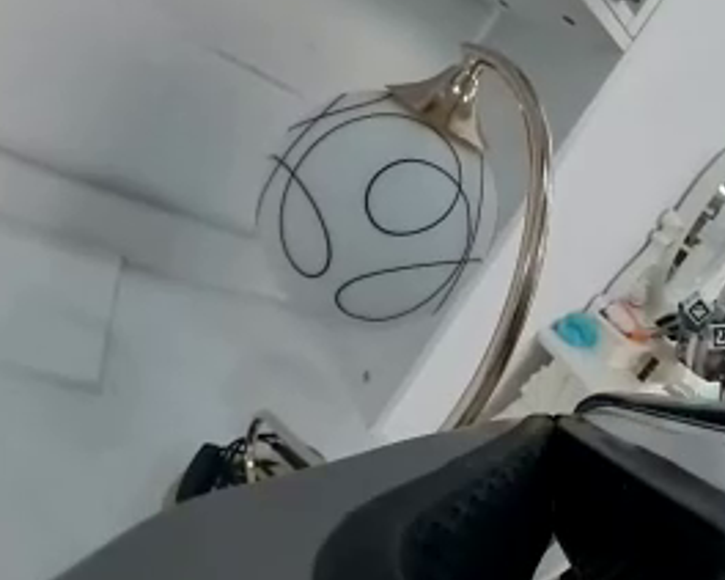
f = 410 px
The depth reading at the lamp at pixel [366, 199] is 0.191 m.
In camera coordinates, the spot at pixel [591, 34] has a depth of 0.296 m.
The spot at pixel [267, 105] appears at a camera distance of 0.498 m.
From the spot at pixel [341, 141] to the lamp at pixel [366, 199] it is 0.029 m.
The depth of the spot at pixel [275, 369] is 0.558 m.
